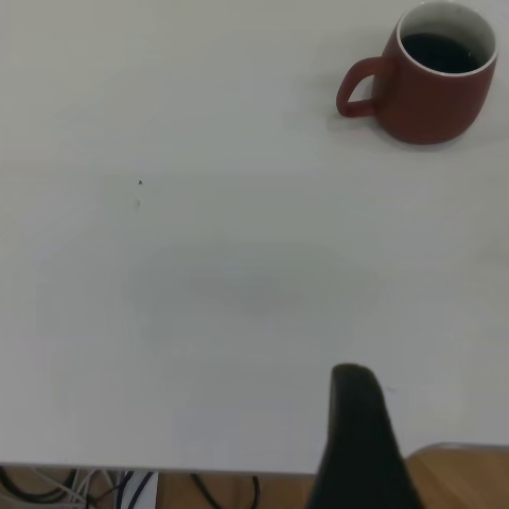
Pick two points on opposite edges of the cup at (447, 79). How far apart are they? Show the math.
Real size ~ 9.0 cm
Opposite edges: (383, 51), (486, 97)
Size in the image = sqrt((486 - 383)**2 + (97 - 51)**2) = 113 px
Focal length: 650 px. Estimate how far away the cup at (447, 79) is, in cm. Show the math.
Distance = focal length * real size / size in the image = 650 * 9.0 / 113 = 51.8 cm
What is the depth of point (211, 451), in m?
0.46
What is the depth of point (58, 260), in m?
0.52
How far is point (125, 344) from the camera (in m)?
0.49
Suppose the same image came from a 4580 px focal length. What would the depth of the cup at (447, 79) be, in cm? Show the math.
Distance = focal length * real size / size in the image = 4580 * 9.0 / 113 = 364.8 cm
